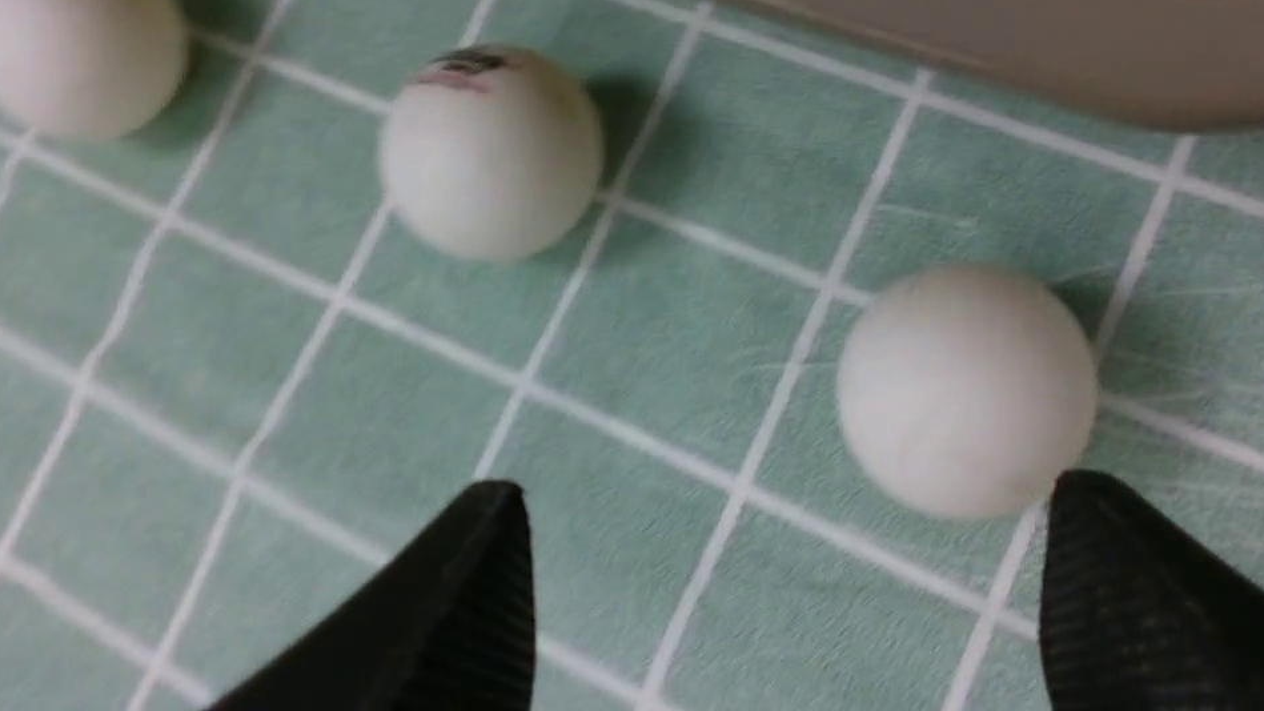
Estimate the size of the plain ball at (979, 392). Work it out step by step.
Actual size ≈ 3.9 cm
Endpoints: (838, 392), (1096, 392)
Size in the image = 1096 - 838 = 258 px
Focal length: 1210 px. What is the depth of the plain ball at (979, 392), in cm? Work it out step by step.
Distance from the camera = focal length · actual size / size in the image = 1210 · 3.9 / 258 = 18.3 cm
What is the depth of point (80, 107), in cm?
25.2
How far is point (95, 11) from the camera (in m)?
0.241
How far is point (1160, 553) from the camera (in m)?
0.096
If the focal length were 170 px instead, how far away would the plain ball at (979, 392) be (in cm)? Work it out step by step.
Distance from the camera = focal length · actual size / size in the image = 170 · 3.9 / 258 = 2.6 cm
